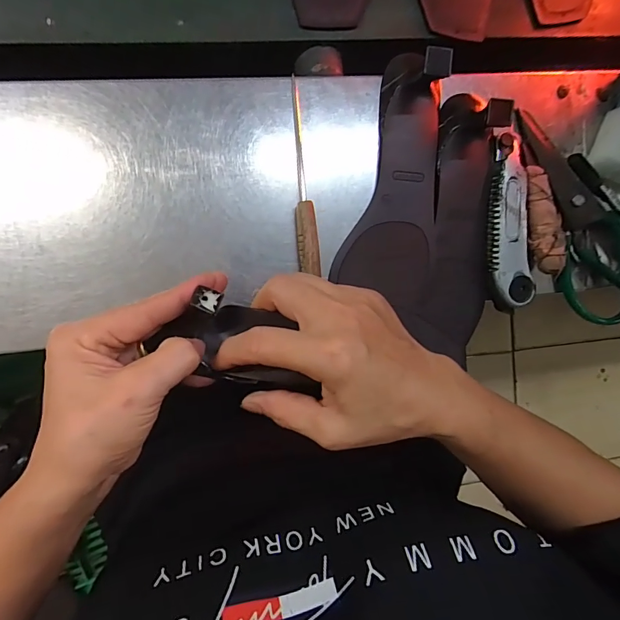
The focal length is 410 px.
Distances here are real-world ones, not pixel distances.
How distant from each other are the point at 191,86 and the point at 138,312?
20.0cm

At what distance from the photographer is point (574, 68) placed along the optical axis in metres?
0.381

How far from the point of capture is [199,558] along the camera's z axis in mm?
206

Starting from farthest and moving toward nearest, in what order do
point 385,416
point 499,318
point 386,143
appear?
1. point 499,318
2. point 386,143
3. point 385,416

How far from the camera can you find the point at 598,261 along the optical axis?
1.285 ft

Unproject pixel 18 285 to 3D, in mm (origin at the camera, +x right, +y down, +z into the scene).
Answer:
(-219, -19, 310)

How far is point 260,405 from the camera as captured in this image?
25.4 centimetres

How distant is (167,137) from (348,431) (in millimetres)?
258

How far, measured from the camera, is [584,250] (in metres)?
0.387

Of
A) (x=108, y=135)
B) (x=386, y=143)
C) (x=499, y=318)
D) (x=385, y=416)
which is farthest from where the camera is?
(x=499, y=318)

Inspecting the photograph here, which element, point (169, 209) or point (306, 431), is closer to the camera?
point (306, 431)

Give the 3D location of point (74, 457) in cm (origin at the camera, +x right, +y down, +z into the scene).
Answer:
(-11.8, 7.4, 20.6)

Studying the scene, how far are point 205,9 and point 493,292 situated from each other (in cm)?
34.2

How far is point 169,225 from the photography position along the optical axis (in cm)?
32.6

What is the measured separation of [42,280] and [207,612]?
0.256 metres

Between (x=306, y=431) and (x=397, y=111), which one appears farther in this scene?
(x=397, y=111)

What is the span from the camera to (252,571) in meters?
0.202

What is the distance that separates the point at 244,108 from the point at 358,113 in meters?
0.095

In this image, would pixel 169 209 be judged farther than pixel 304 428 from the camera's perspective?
Yes

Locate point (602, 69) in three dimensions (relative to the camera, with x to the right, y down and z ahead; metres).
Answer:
(0.274, -0.226, 0.387)

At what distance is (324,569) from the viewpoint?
0.207 m

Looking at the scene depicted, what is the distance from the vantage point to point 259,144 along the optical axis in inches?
13.08

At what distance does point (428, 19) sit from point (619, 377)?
4.830 ft
